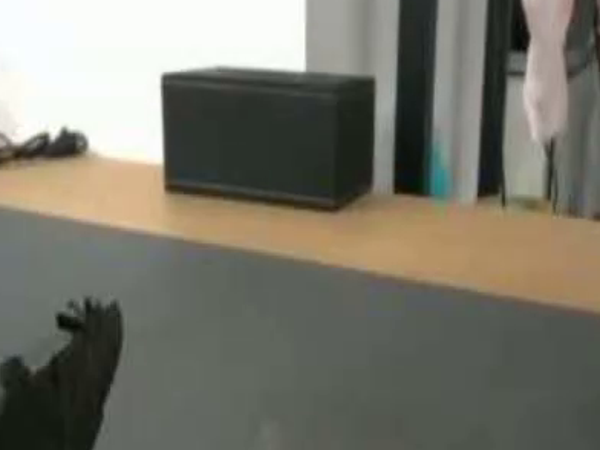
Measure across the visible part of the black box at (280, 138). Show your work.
Real span: about 22.4 cm
Opposite edges: (163, 132), (372, 144)
Span in the image = sqrt((372 - 163)^2 + (144 - 132)^2) = 209 px
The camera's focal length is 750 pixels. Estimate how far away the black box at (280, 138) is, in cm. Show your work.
Depth = focal length * real span / span in the image = 750 * 22.4 / 209 = 80.4 cm
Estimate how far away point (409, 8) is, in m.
0.93
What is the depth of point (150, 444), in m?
0.37
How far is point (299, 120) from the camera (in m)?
0.75
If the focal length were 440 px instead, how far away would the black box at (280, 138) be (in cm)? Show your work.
Depth = focal length * real span / span in the image = 440 * 22.4 / 209 = 47.2 cm
